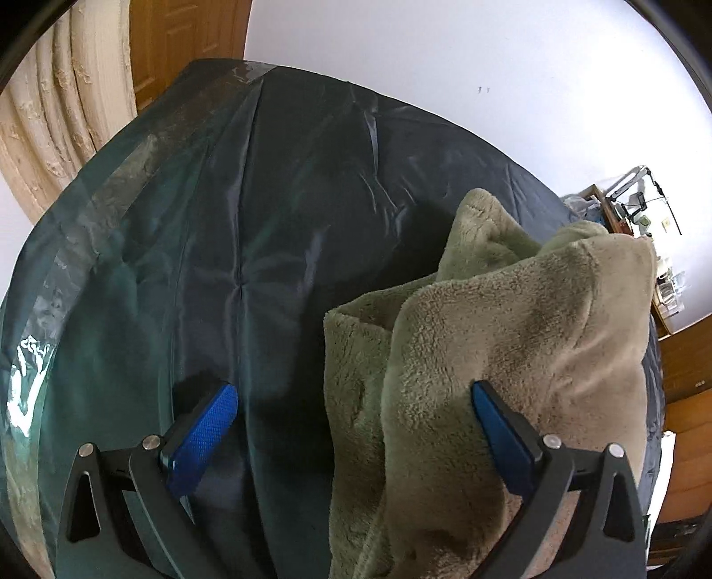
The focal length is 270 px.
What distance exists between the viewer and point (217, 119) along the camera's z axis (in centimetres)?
17.7

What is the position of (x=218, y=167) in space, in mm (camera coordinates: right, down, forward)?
(-96, -93, 159)

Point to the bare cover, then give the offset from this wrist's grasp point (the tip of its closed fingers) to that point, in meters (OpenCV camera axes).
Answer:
[266, 200], offset (-0.056, -0.098, 0.029)

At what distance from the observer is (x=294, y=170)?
0.575ft

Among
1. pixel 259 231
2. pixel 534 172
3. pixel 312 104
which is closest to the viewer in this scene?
pixel 259 231

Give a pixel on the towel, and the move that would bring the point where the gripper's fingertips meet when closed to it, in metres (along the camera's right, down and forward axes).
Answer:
(511, 334), offset (0.069, -0.019, -0.028)

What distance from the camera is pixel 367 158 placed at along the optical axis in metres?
0.201

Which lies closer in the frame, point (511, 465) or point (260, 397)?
point (511, 465)

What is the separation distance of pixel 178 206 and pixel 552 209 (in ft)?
1.390

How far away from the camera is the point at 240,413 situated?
4.41 inches

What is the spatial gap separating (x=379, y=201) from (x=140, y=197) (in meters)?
0.174

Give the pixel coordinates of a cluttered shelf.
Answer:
[641,214]

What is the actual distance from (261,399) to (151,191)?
0.157 meters

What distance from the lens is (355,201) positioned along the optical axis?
17.9 cm

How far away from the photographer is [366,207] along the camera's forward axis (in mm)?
181

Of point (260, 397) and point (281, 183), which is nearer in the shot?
point (260, 397)

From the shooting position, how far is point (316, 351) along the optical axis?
13.6 centimetres

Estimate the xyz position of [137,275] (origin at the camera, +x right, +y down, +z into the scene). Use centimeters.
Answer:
(-12.5, -1.3, 11.9)

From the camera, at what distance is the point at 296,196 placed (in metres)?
0.167

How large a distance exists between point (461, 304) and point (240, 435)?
4.50 inches
